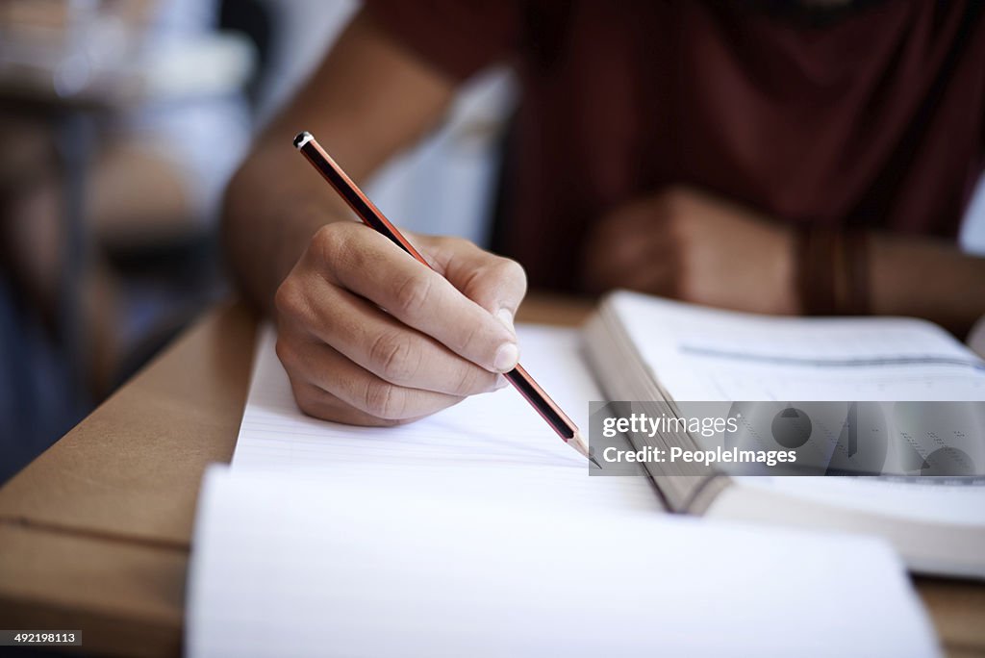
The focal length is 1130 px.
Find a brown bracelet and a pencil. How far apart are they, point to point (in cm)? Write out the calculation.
Brown bracelet: pixel (832, 271), depth ≈ 64.4 cm
Pencil: pixel (401, 241), depth ≈ 44.9 cm
Difference across the image ≈ 23.0 cm
Depth difference = 64.4 - 44.9 = 19.5 cm
Straight-line distance = sqrt(difference across the image^2 + depth difference^2) = sqrt(23.0^2 + 19.5^2) = 30.2 cm
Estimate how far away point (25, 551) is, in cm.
36.7
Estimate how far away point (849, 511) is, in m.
0.385
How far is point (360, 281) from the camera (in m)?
0.429
